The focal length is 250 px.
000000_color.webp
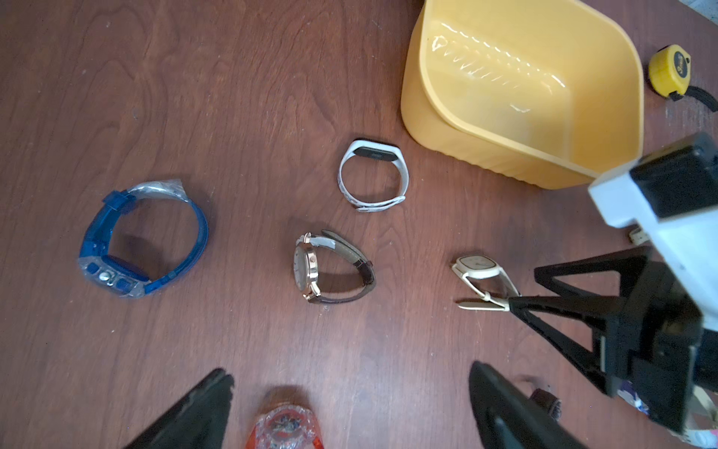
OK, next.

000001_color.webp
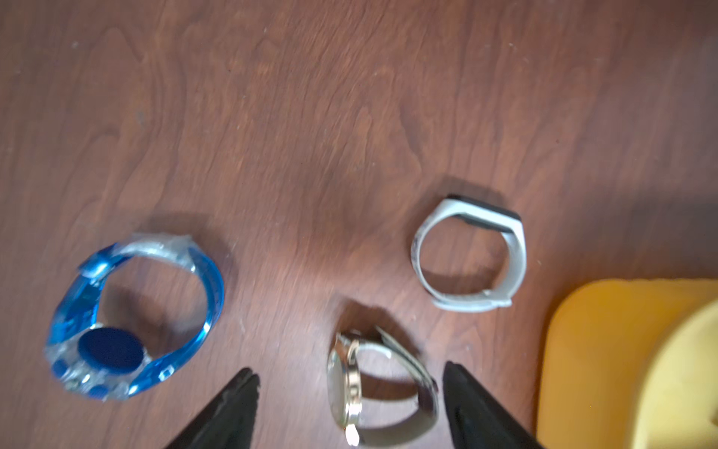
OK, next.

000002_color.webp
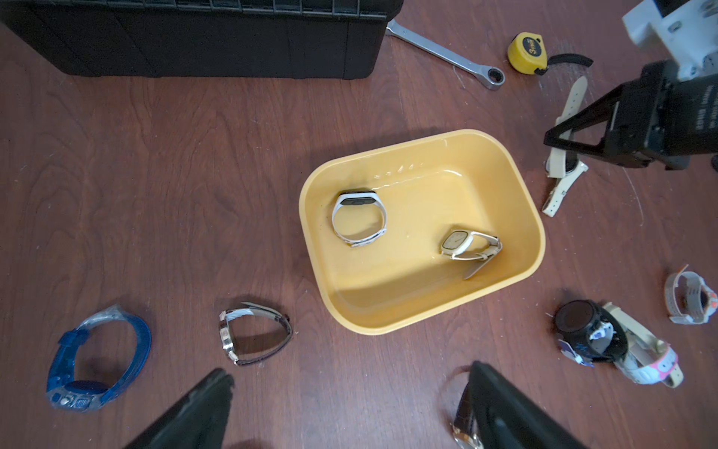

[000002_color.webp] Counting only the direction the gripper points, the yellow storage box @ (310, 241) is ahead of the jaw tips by 15.3cm.
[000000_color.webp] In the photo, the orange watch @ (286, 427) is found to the left of the gripper.
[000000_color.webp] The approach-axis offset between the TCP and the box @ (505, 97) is 26.5cm.
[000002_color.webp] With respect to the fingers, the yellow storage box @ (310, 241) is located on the left.
